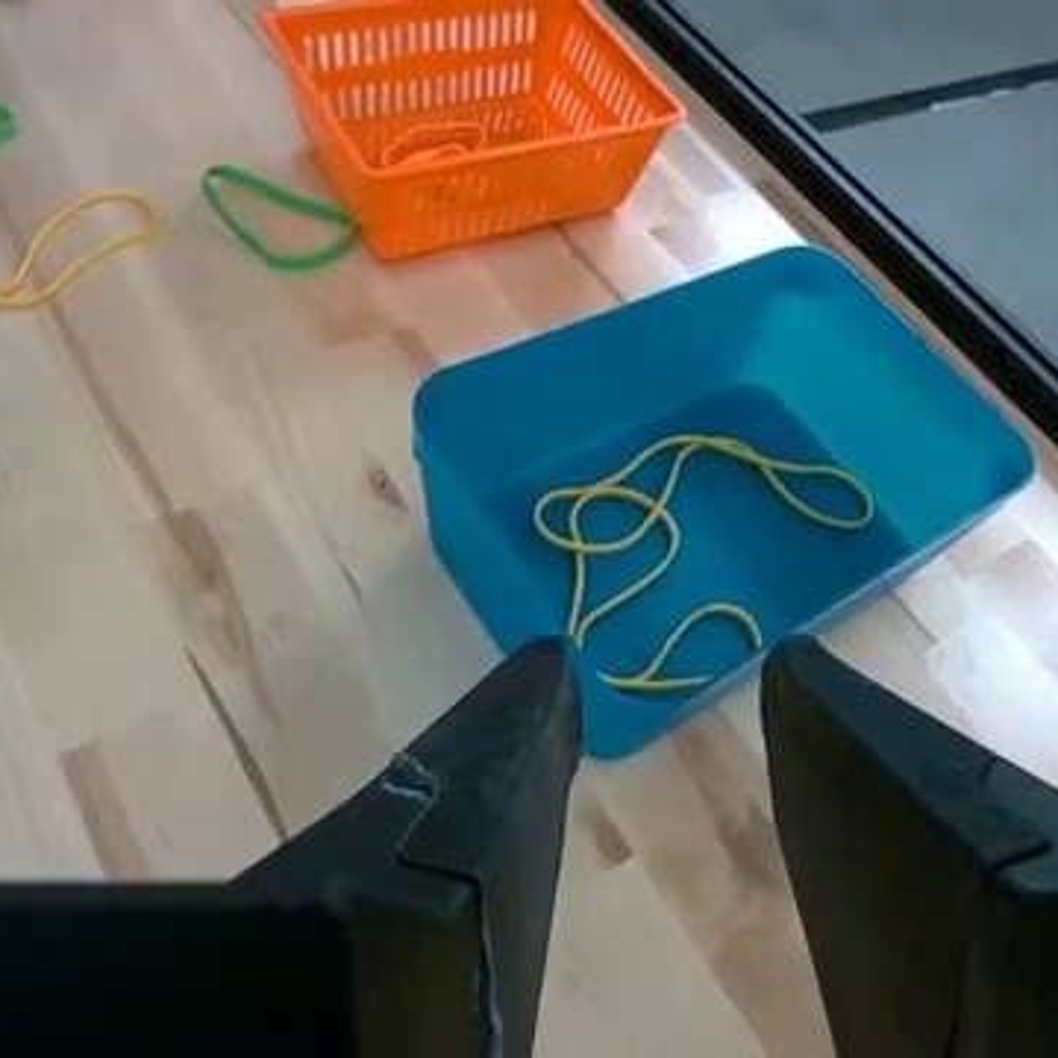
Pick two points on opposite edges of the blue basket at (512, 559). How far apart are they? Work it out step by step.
Physical span ≈ 13.3 cm
Edges: (610, 313), (813, 623)
Span in pixels = √((813 - 610)² + (623 - 313)²) = 371 px
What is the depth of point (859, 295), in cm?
36.1
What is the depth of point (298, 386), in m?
0.365
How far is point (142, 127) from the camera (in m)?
0.426
